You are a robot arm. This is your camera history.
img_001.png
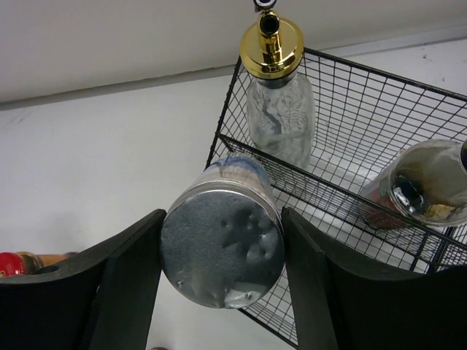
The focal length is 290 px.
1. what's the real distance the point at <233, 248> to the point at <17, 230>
It's about 59.8cm.
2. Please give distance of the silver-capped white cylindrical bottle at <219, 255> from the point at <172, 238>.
2.2cm or so.
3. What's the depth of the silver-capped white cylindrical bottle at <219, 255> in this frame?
Depth: 12.5cm.
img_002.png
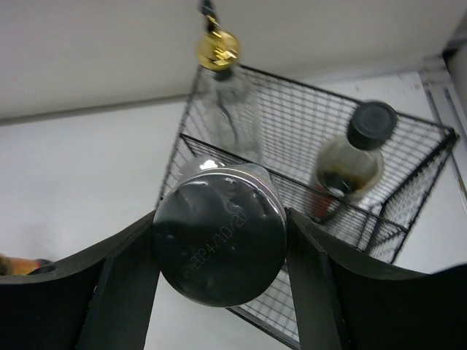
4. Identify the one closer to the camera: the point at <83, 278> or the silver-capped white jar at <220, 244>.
Pretty sure it's the point at <83, 278>.
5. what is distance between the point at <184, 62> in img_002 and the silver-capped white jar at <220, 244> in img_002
My estimate is 49.8cm.
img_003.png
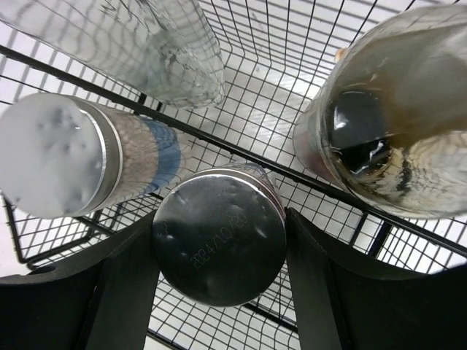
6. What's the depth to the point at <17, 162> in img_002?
Its depth is about 61.0cm.
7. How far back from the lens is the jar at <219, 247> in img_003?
The jar at <219, 247> in img_003 sits about 11.6cm away.
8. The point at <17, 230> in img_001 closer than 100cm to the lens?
yes
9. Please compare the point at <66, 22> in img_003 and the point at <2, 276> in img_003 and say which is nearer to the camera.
The point at <66, 22> in img_003 is in front.
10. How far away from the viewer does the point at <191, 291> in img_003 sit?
Depth: 11.9cm.
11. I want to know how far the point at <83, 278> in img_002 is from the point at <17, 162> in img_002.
It comes to 69.4cm.
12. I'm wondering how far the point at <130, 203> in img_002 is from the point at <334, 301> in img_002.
~50.0cm
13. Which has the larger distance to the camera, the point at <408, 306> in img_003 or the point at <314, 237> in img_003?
The point at <314, 237> in img_003 is deeper.
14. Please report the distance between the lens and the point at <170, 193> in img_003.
I'd estimate 11.8cm.
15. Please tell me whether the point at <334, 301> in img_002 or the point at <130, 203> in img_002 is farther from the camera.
The point at <130, 203> in img_002 is the farther one.
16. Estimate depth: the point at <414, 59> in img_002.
Its depth is about 54.6cm.
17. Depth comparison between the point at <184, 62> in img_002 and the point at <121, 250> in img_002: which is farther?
The point at <184, 62> in img_002 is the farther one.
